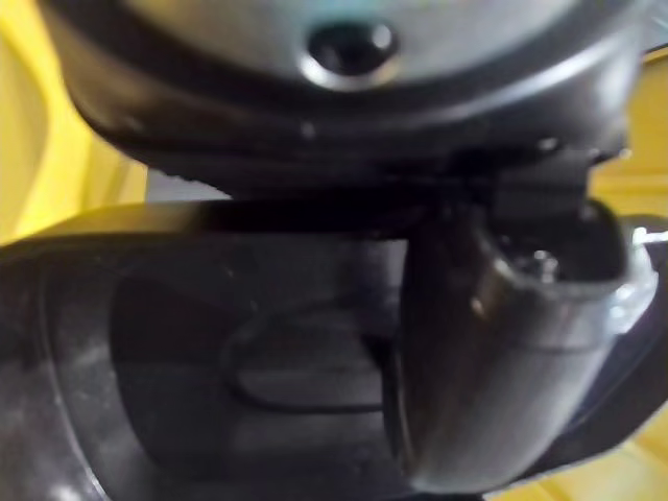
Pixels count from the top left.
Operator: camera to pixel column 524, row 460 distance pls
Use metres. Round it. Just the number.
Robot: 0.07
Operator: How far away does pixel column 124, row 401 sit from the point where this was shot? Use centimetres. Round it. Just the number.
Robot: 12
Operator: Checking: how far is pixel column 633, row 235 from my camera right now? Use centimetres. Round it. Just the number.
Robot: 5
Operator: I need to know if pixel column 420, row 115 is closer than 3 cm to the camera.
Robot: no
